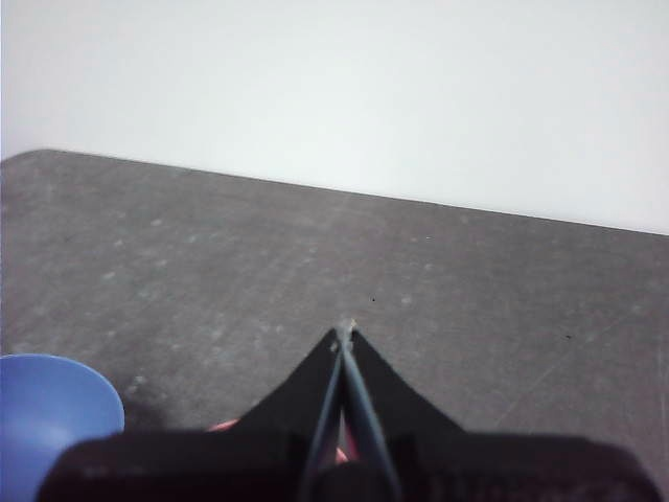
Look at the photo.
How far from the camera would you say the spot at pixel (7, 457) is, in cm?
Close to 37.5 centimetres.
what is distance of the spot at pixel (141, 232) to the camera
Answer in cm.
Looks like 69.7 centimetres.
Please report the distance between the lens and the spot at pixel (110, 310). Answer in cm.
The camera is 55.4 centimetres from the spot at pixel (110, 310).
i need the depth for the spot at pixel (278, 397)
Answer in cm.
The depth is 9.0 centimetres.
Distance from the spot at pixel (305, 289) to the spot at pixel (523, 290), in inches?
My estimate is 10.9 inches.
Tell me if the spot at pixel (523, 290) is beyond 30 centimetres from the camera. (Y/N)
Y
